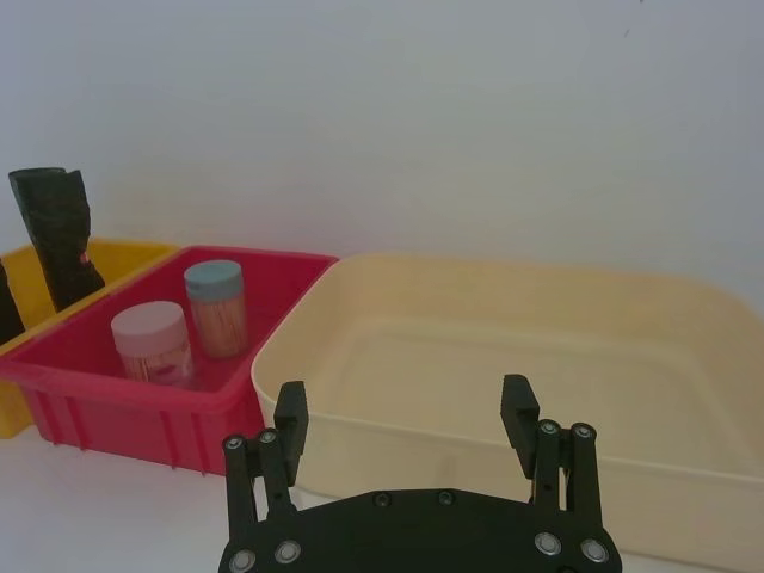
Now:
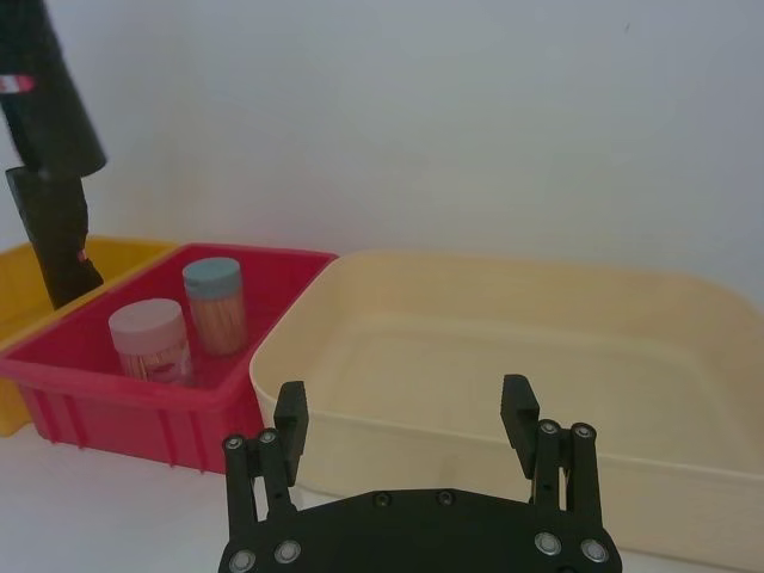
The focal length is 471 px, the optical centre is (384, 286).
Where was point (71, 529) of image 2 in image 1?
[72, 530]
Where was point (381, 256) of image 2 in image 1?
[381, 258]
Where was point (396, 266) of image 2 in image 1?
[397, 269]
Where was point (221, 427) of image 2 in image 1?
[223, 429]
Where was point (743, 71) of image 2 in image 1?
[741, 75]
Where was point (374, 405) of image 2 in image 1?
[374, 407]
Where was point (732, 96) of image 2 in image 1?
[730, 100]
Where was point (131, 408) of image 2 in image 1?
[133, 410]
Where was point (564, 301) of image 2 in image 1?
[563, 304]
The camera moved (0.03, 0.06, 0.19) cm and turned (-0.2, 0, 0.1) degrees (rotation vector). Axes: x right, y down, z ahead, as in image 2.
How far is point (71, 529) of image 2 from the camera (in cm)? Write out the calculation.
Same point in image 1: (72, 530)
Lens distortion: small
With the camera's turn undone = (72, 530) rotated by (0.2, 0, -0.1) degrees = (73, 528)
Shift in x = 73 − 71 = 2 px, too small to triangulate
Estimated depth ≈ 29.5 cm
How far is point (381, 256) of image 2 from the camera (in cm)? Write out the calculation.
Same point in image 1: (381, 258)
Lens distortion: small
With the camera's turn undone = (381, 258) rotated by (0.2, 0, -0.1) degrees = (381, 256)
Shift in x = 381 − 381 = 0 px, too small to triangulate
Estimated depth ≈ 47.9 cm
